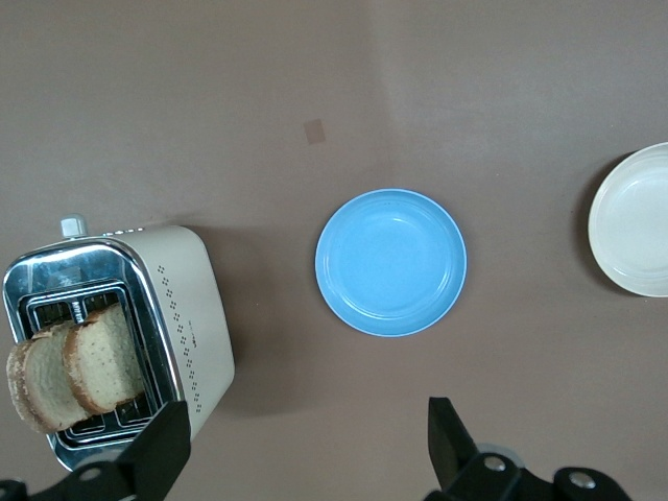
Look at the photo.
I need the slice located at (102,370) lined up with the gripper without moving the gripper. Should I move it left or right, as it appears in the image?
right
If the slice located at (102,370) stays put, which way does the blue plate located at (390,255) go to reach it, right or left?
left
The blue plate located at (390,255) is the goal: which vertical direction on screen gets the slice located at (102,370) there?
up
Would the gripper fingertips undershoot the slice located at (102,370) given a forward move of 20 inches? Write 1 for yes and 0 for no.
0
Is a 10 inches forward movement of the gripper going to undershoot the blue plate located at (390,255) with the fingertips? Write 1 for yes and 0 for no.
1
